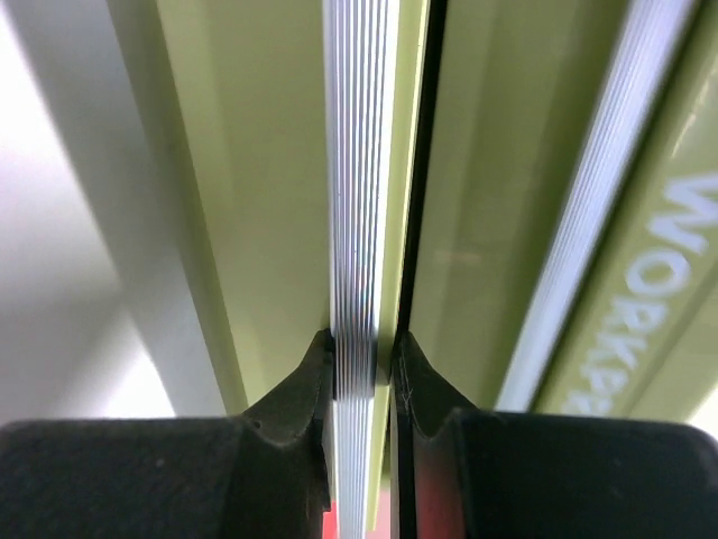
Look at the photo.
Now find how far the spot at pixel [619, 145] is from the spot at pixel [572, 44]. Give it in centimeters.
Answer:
2.8 cm.
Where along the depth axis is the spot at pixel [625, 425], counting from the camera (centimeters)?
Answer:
3.4 cm.
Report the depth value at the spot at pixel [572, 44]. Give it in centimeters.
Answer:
10.2 cm.
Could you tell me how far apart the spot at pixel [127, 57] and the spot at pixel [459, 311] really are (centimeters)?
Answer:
12.5 cm.
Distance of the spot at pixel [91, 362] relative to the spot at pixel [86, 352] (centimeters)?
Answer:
0.4 cm.
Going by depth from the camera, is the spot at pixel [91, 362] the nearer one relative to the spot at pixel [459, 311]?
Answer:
Yes.
